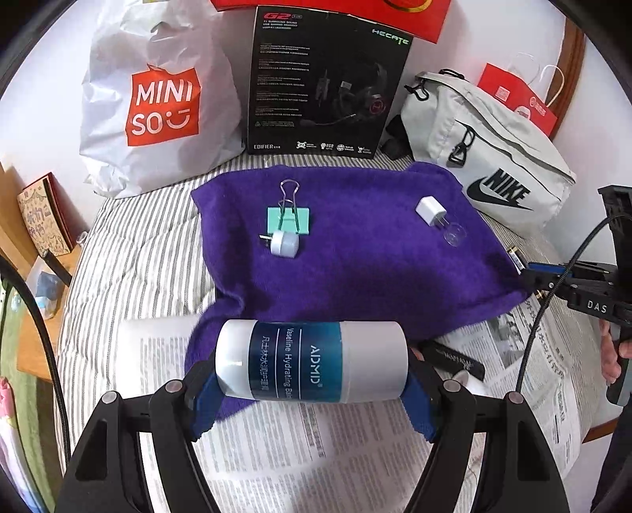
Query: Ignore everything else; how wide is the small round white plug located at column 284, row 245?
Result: I'd say 2.6 cm.
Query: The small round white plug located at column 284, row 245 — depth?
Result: The small round white plug located at column 284, row 245 sits about 21.3 cm away.
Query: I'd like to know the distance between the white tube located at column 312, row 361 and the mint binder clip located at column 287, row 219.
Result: That's roughly 17.3 cm.
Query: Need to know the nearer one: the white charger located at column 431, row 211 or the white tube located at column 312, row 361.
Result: I'd say the white tube.
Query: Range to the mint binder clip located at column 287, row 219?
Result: Somewhere near 23.6 cm.
